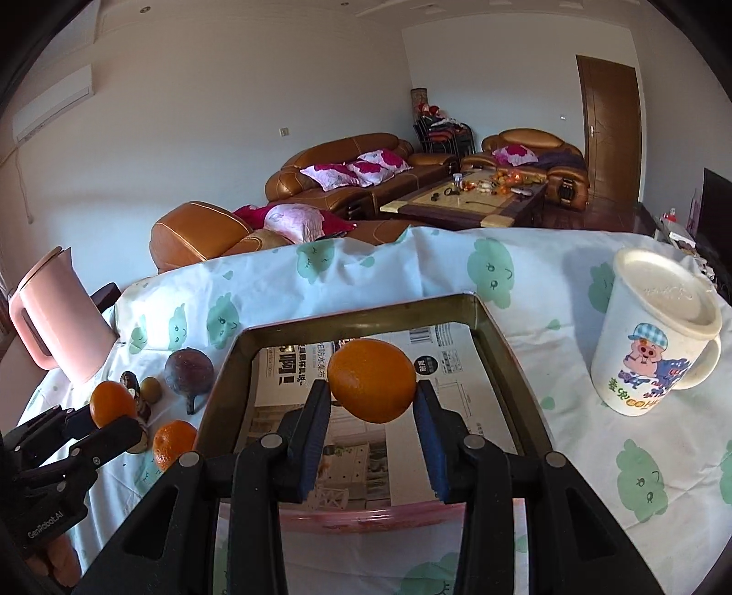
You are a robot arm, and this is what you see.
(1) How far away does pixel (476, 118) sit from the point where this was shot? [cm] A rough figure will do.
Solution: about 311 cm
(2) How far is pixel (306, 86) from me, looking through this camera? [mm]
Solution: about 2220 mm
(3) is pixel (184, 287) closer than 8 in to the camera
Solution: nope
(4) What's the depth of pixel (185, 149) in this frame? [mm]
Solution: about 1659 mm
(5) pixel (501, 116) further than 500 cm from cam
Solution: nope
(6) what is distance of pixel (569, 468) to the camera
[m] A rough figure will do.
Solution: about 0.06 m
